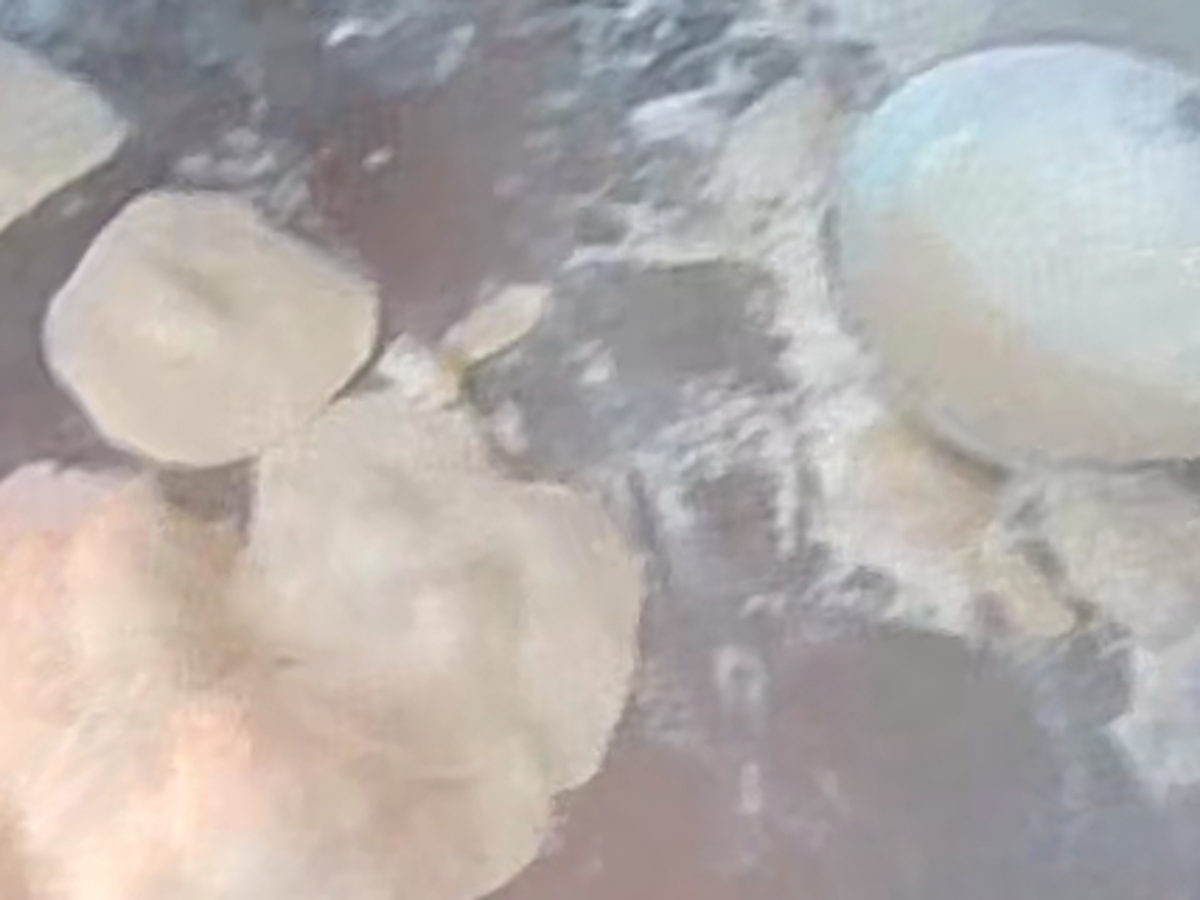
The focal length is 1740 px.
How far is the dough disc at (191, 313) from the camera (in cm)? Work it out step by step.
Edge pixels: (86, 247), (322, 411)
Actual size ~ 10.4 cm
Size in pixels = sqrt((322 - 86)**2 + (411 - 247)**2) = 287 px
Distance = focal length * actual size / size in pixels = 1740 * 10.4 / 287 = 63.1 cm
